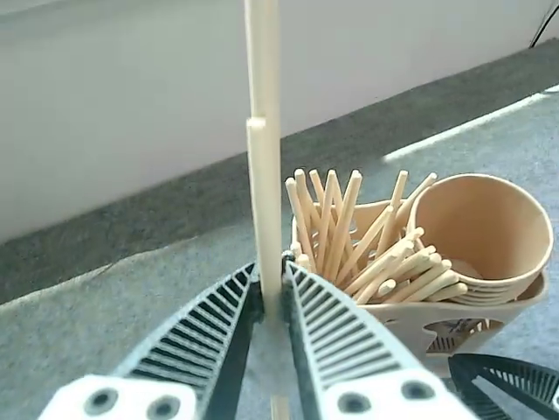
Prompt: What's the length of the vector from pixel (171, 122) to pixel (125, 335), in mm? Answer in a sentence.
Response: The distance is about 238mm.

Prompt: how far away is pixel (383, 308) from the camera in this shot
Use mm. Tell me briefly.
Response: Close to 225mm.

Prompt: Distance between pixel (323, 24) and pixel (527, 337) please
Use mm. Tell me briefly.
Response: About 378mm, straight-line.

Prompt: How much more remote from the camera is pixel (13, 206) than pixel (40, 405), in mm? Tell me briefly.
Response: Approximately 92mm.

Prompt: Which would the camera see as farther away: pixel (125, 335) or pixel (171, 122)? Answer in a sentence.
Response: Pixel (171, 122) is the farther one.

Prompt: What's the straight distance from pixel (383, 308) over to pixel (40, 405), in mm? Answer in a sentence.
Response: I get 331mm.

